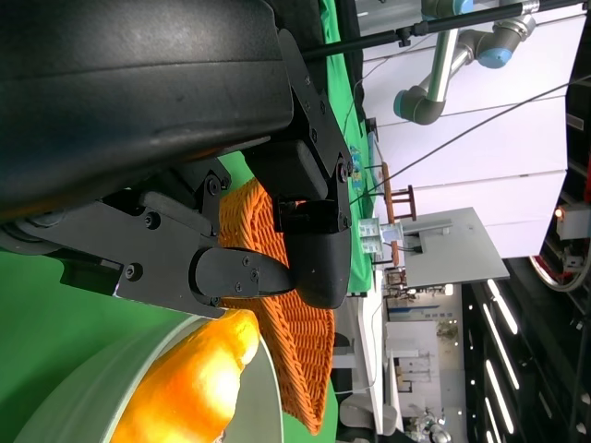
foreground pick, the spot at (15,191) vs the spot at (370,341) = spot at (15,191)
foreground pick, the spot at (573,352) vs the spot at (269,176) = spot at (269,176)
foreground pick, the spot at (197,362) vs the spot at (175,131) = spot at (175,131)
line length the spot at (197,362) to the spot at (15,191) (m) = 0.118
depth reading for the spot at (161,157) (m) = 0.065
